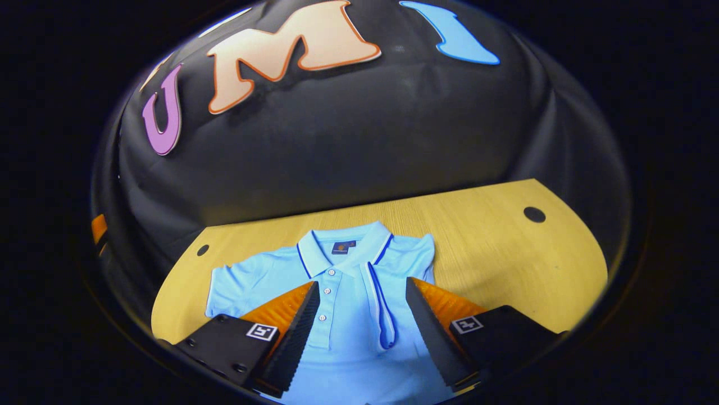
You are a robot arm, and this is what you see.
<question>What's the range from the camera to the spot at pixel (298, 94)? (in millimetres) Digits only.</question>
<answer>244</answer>
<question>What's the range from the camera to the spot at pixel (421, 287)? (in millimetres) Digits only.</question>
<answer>123</answer>
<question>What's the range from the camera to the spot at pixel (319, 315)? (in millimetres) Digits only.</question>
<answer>189</answer>
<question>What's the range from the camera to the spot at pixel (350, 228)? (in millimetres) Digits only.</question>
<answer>334</answer>
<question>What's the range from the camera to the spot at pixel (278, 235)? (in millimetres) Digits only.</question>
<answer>365</answer>
